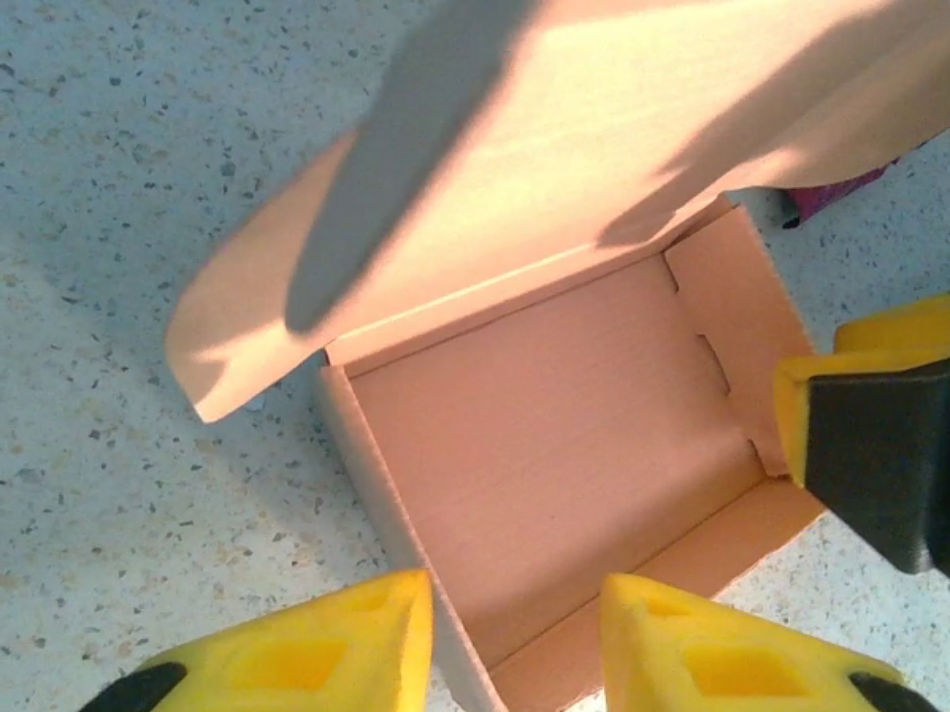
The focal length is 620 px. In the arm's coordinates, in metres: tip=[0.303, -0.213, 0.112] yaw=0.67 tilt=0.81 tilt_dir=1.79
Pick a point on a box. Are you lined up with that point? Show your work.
Box: at (555, 428)
Spot straight below the gripper: (377, 568)
Offset right in the image ≈ 0.057 m
Offset up in the image ≈ 0.045 m
Image right, in the arm's axes = (cos(yaw), sin(yaw)) = (cos(0.67), sin(0.67)) = (0.784, 0.621)
Image up, in the arm's axes = (-sin(yaw), cos(yaw)) = (-0.621, 0.784)
Move = offset right × image right + offset up × image up = 0.057 × (0.784, 0.621) + 0.045 × (-0.621, 0.784) = (0.017, 0.071) m
New position = tip + move = (0.303, -0.213) + (0.017, 0.071) = (0.320, -0.142) m
Distance to move = √(0.017² + 0.071²) = 0.073 m
Lined up (within 0.02 m)? 0.073 ≥ 0.02, so no
